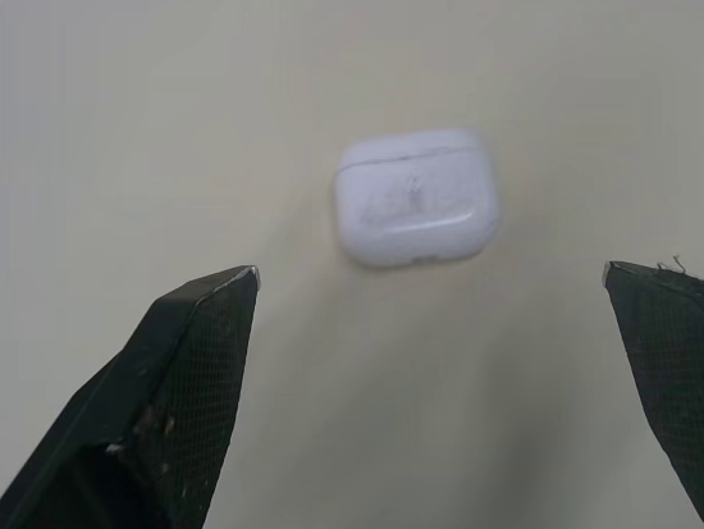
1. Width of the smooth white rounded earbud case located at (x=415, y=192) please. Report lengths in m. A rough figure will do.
0.05 meters
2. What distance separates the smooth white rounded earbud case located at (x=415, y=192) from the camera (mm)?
145 millimeters
